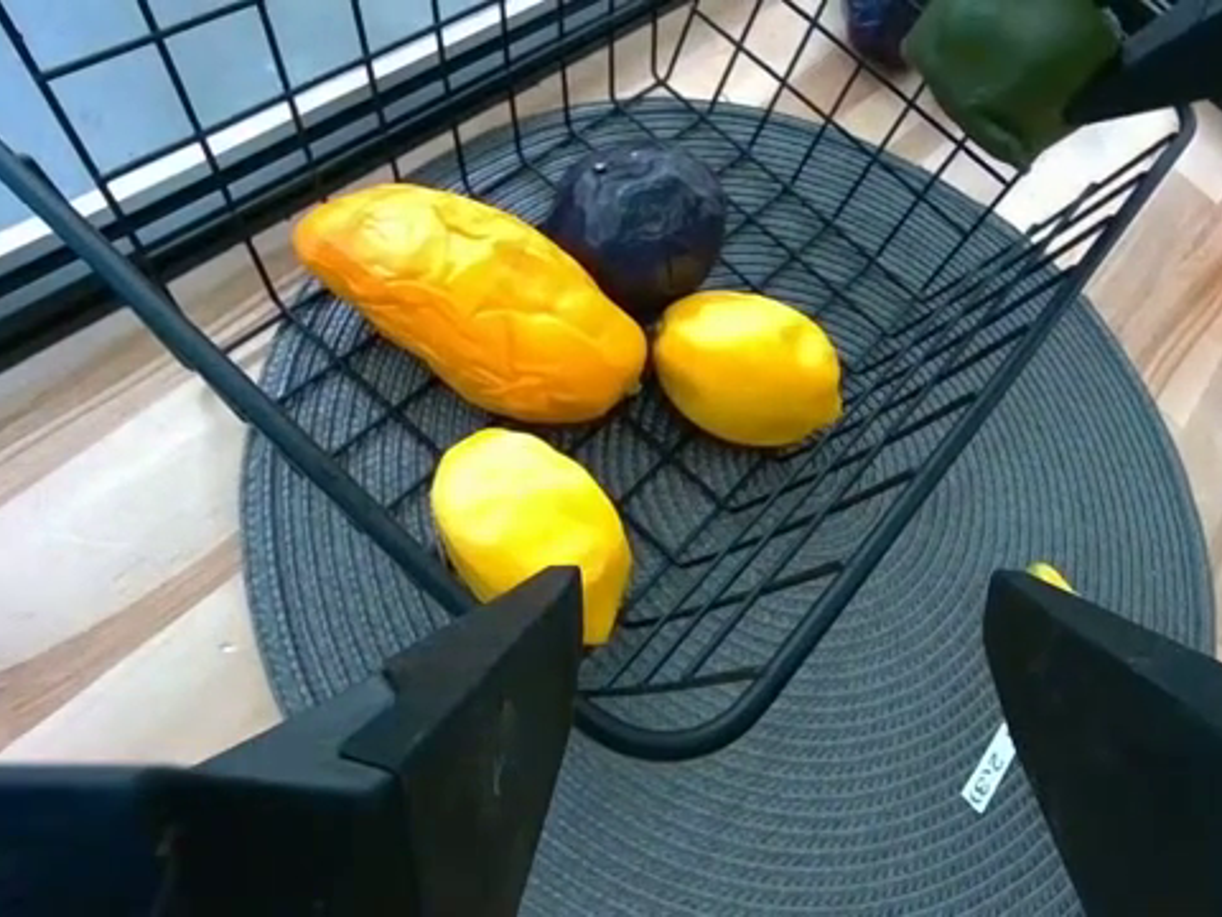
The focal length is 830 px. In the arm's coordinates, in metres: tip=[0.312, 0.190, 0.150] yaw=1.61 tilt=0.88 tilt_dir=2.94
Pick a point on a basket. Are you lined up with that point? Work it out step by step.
Basket: pixel (497, 90)
Spot straight below the gripper: (611, 777)
Offset right in the image: about -0.070 m
Offset up in the image: about 0.265 m
Image right, in the arm's axes = (cos(yaw), sin(yaw)) = (cos(1.61), sin(1.61)) = (-0.039, 0.999)
Image up, in the arm's axes = (-sin(yaw), cos(yaw)) = (-0.999, -0.039)
Move = offset right * image right + offset up * image up = -0.070 * (-0.039, 0.999) + 0.265 * (-0.999, -0.039) = (-0.262, -0.080) m
Target = tip + move = (0.312, 0.190) + (-0.262, -0.080) = (0.050, 0.110) m
Length of the move = sqrt((-0.262)^2 + (-0.080)^2) = 0.274 m
Lined up (within 0.02 m)? 0.274 >= 0.02, so no
